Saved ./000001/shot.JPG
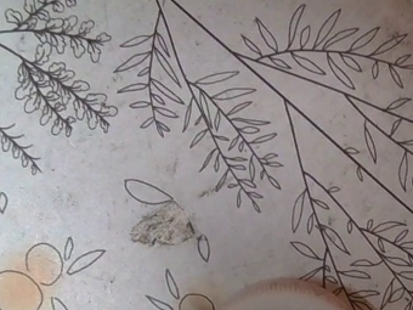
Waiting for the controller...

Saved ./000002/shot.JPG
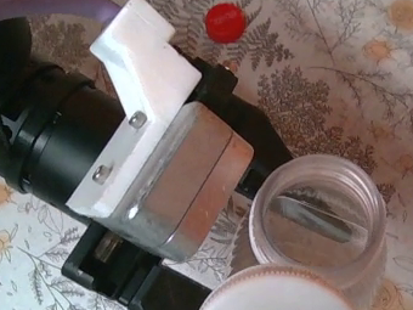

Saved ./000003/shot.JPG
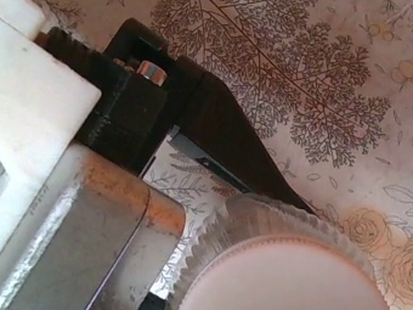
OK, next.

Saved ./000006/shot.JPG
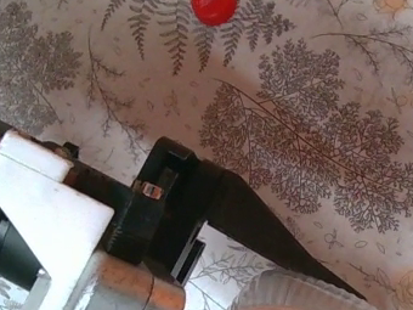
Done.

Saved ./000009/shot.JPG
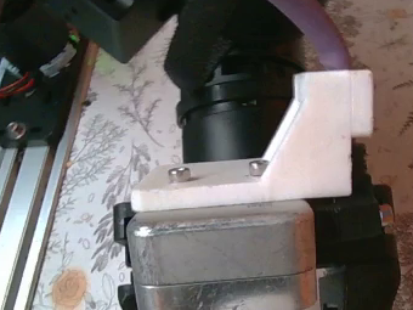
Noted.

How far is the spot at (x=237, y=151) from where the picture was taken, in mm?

175 mm

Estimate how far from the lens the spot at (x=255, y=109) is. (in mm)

177 mm

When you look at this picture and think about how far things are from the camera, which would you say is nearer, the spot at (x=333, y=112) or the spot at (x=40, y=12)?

the spot at (x=333, y=112)

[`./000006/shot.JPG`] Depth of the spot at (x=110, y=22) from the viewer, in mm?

377 mm

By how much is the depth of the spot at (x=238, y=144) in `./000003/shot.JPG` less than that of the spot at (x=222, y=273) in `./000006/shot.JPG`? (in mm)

139 mm

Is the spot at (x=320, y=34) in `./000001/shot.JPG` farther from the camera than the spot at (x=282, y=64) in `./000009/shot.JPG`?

no

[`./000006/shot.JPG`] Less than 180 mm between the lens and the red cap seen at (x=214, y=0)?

no

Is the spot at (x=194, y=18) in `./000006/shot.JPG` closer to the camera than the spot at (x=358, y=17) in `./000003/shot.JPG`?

no

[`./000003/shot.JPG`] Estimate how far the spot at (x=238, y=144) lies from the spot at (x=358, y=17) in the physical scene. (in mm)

160 mm

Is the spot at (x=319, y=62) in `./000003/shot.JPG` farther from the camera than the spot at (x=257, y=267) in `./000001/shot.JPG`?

yes

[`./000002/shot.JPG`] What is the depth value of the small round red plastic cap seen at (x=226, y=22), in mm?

377 mm

